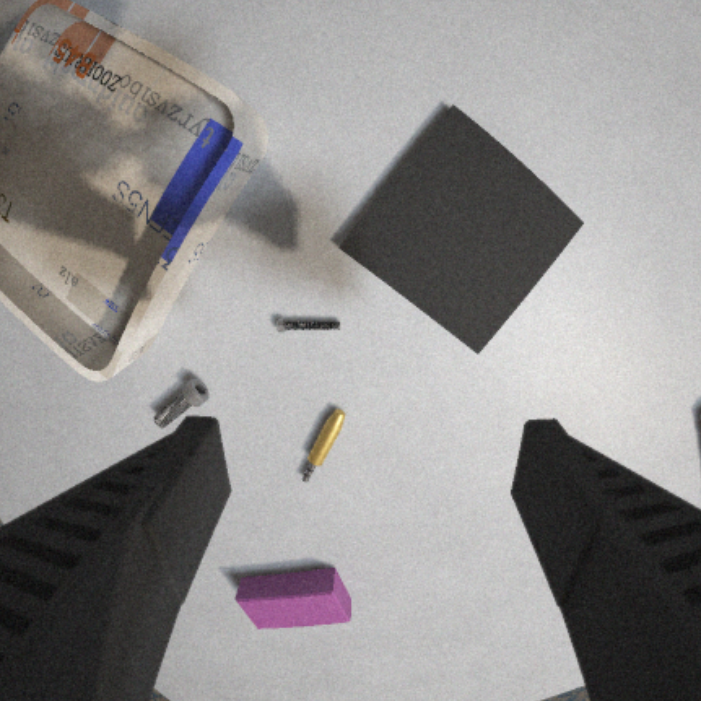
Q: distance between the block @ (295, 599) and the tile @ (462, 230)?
8.4in.
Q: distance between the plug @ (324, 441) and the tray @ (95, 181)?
6.4in.
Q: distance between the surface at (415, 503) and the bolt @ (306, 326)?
4.3in.
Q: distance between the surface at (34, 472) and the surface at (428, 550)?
10.2in.
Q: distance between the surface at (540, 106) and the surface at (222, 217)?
5.6in.
